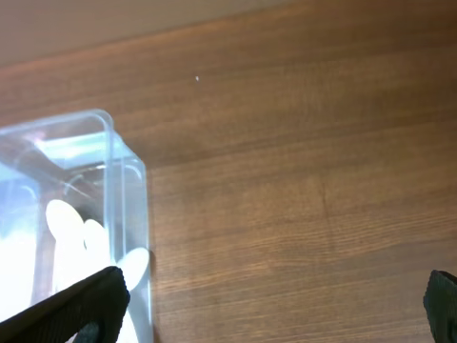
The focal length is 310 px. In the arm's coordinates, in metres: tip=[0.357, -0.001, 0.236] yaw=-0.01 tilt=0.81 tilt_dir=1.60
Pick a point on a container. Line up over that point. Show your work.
Container: pixel (61, 157)
Spot straight below the gripper: (285, 292)
Error right in the picture ≈ -0.263 m
Error up in the picture ≈ 0.145 m
Picture right, in the arm's axes = (cos(yaw), sin(yaw)) = (cos(-0.01), sin(-0.01)) = (1.000, -0.010)
Picture up, in the arm's axes = (-sin(yaw), cos(yaw)) = (0.010, 1.000)
Move = error right * picture right + error up * picture up = -0.263 * (1.000, -0.010) + 0.145 * (0.010, 1.000) = (-0.262, 0.148) m
Goal = tip + move = (0.357, -0.001) + (-0.262, 0.148) = (0.095, 0.147) m
Length of the move = sqrt((-0.262)^2 + 0.148^2) = 0.301 m
Lined up to begin with (within 0.02 m)? 0.301 >= 0.02, so no
